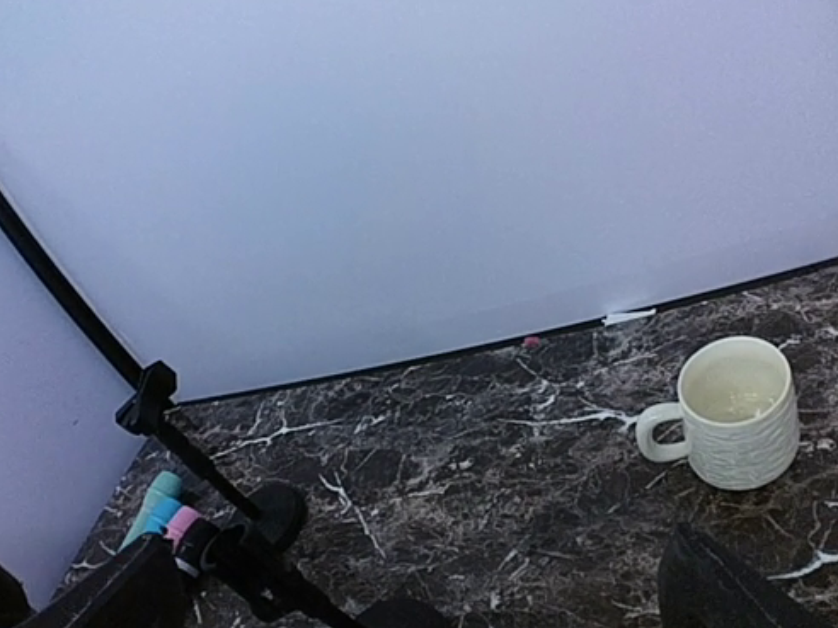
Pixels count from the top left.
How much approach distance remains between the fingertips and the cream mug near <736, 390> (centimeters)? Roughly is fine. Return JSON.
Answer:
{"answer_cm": 28}
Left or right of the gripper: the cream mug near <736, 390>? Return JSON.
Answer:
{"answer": "right"}
